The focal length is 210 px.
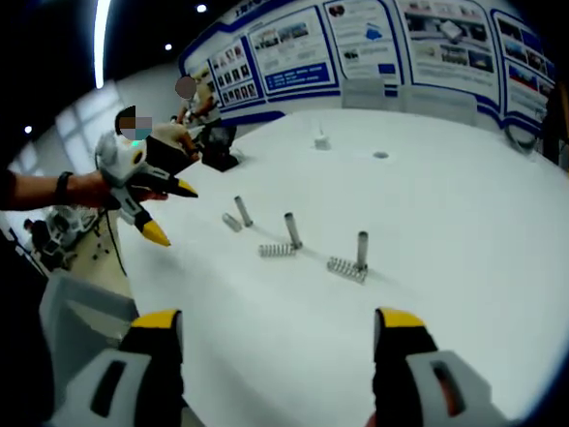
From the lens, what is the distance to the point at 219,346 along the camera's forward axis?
0.621ft

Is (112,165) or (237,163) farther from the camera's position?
(237,163)

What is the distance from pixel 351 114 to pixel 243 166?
0.613 m

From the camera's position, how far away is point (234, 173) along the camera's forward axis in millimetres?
565

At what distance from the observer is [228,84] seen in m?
2.907

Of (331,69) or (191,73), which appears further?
(191,73)

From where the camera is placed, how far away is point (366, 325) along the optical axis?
176 mm

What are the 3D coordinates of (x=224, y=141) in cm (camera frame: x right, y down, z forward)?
(-19.2, -23.0, 60.4)

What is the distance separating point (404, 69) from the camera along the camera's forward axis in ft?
4.318

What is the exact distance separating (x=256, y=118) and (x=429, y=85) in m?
2.586

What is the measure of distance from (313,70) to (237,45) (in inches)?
53.81

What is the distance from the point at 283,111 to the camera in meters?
2.669

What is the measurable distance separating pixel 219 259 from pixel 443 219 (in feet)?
1.206

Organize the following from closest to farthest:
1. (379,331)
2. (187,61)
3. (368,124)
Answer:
(379,331), (368,124), (187,61)

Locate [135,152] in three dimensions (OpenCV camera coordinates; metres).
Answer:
(-0.215, -0.090, 0.229)

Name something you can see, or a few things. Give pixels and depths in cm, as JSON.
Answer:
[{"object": "pin", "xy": [362, 250], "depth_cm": 21.1}]

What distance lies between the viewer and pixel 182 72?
11.141ft

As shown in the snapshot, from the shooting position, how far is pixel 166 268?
313 mm
